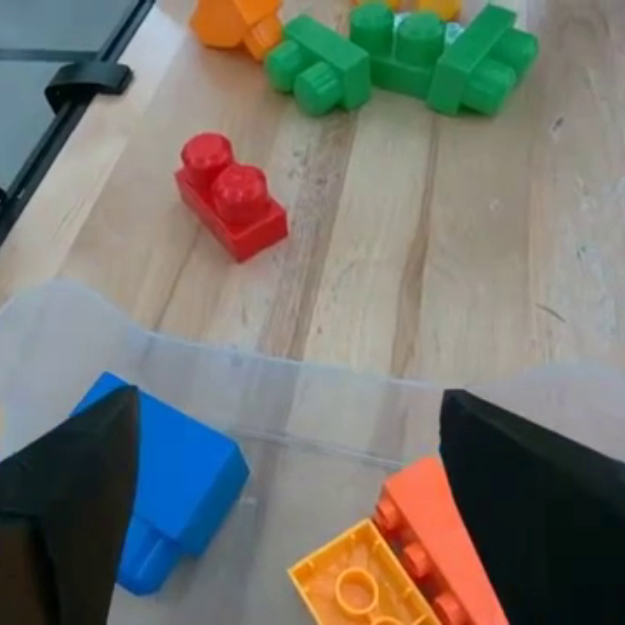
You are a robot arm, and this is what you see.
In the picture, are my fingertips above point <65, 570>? Yes
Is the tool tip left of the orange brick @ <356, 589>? Yes
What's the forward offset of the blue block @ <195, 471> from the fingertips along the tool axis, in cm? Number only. 6.4
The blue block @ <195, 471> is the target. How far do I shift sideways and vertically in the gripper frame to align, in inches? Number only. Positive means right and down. (-1.0, 2.4)
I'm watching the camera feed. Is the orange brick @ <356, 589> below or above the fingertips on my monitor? Below
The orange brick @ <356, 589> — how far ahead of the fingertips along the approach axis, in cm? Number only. 3.7
